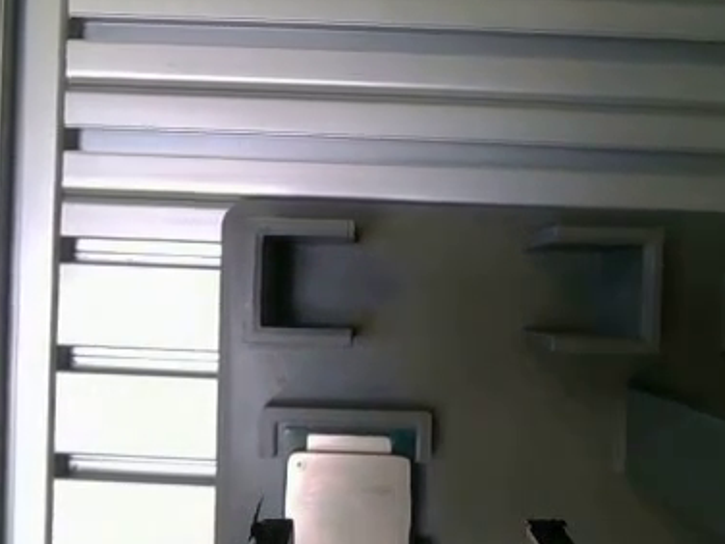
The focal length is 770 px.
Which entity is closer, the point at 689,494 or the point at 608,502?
the point at 689,494

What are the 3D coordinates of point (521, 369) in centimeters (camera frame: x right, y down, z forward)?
(5.6, 3.4, 26.8)

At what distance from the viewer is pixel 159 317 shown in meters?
0.275

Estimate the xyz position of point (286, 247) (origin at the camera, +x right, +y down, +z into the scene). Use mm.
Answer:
(-27, -8, 266)

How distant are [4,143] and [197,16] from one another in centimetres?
8.4

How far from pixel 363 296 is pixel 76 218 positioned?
0.108m

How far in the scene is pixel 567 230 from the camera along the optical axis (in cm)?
23.2

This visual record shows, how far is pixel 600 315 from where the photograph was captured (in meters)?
0.267

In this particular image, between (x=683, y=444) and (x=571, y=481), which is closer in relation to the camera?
(x=683, y=444)

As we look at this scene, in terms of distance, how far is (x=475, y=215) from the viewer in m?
0.270

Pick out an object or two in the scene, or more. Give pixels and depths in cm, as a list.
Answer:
- cpu [349,510]: 25.1 cm

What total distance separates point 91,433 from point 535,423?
160mm

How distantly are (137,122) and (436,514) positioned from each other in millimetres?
176

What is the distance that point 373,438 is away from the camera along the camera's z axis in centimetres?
25.4

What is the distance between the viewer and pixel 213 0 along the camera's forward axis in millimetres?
277

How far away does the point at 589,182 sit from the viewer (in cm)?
27.5

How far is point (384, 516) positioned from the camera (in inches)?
9.91
